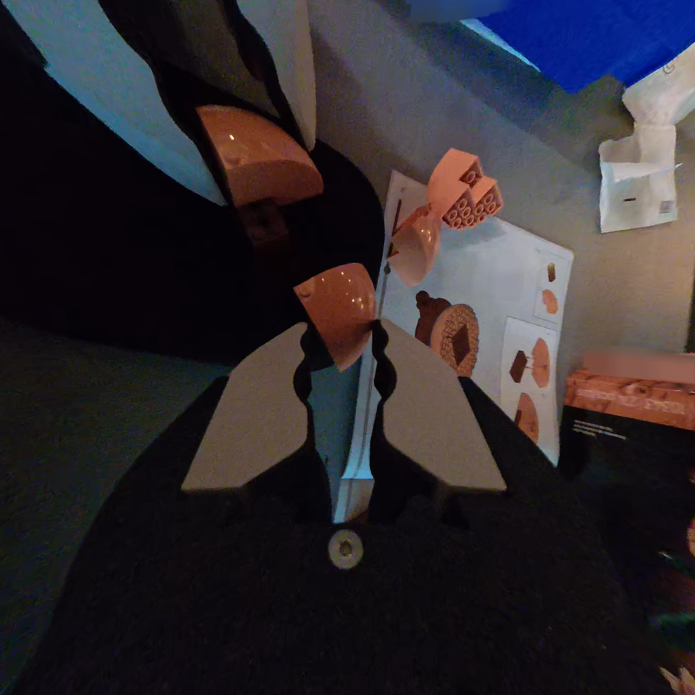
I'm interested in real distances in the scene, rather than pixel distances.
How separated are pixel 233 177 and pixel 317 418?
0.126 meters

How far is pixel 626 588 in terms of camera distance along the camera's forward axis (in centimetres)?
19.1

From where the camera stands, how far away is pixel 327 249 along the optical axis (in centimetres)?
16.0

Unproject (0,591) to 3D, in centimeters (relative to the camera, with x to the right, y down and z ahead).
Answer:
(-14.8, 10.4, 12.5)

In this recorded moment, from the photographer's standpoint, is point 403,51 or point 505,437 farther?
point 403,51

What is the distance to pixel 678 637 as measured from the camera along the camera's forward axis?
168 mm

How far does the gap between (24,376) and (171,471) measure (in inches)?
4.66

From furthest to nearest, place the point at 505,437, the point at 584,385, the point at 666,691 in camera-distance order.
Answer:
the point at 584,385 > the point at 505,437 > the point at 666,691

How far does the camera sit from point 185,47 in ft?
0.470

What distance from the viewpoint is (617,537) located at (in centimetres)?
20.1

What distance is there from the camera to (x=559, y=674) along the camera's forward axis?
1.48 inches

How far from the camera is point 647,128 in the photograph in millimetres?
260

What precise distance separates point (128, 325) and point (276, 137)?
9.9 centimetres

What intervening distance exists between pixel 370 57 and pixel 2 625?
1.123 ft

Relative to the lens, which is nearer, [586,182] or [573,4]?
[573,4]

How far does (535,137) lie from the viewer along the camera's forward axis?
23.0cm

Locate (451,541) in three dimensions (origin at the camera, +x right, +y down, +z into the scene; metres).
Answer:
(0.018, 0.033, 0.050)

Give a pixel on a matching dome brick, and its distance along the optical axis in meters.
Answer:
(338, 312), 0.126 meters
